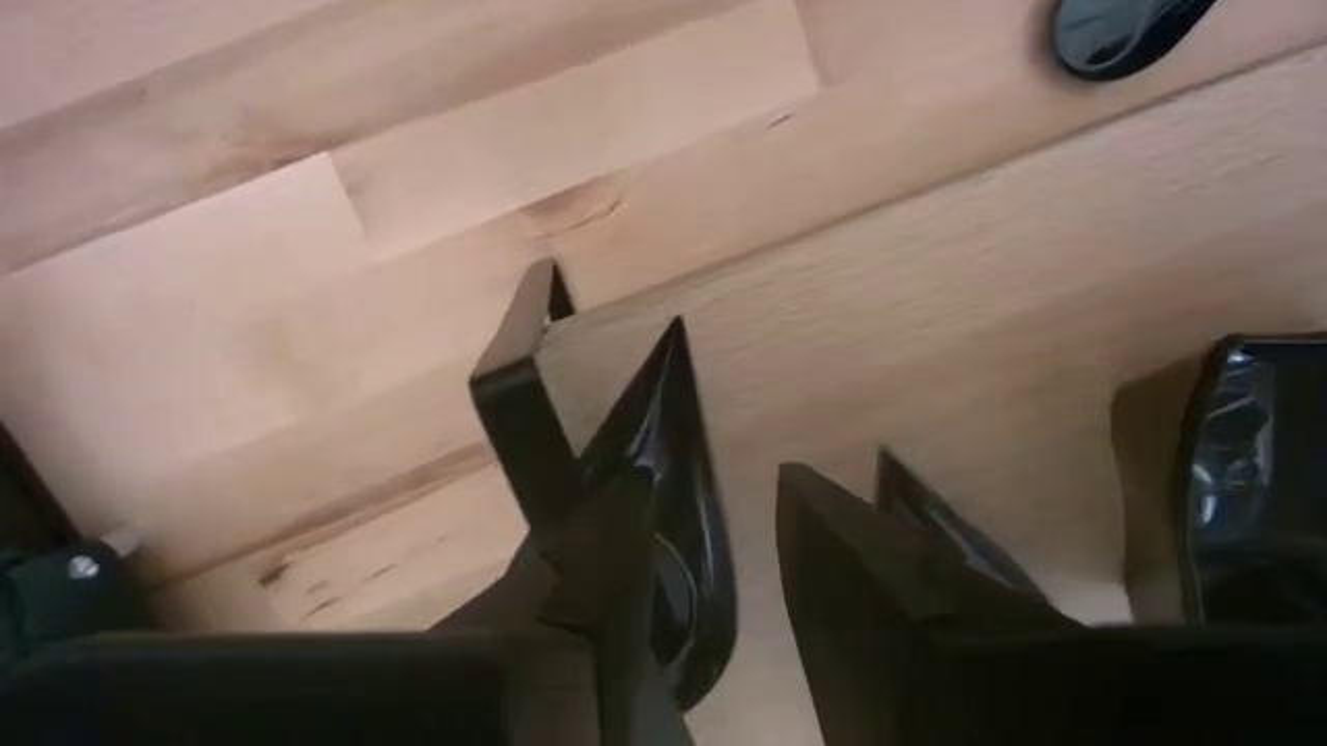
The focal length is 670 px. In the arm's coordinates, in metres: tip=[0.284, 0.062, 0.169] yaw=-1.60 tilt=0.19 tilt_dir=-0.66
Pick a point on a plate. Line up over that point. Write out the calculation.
Plate: pixel (1255, 477)
Going straight down, the gripper lands at: (697, 445)
Error right in the picture ~ 0.110 m
Error up in the picture ~ -0.006 m
Picture right, in the arm's axes = (cos(yaw), sin(yaw)) = (cos(-1.60), sin(-1.60)) = (-0.029, -1.000)
Picture up, in the arm's axes = (-sin(yaw), cos(yaw)) = (1.000, -0.029)
Move = error right * picture right + error up * picture up = 0.110 * (-0.029, -1.000) + (-0.006) * (1.000, -0.029) = (-0.009, -0.110) m
New position = tip + move = (0.284, 0.062) + (-0.009, -0.110) = (0.275, -0.048) m
Distance to move = sqrt((-0.009)**2 + (-0.110)**2) = 0.110 m
Lined up before moving (within 0.02 m)? 0.110 >= 0.02, so no
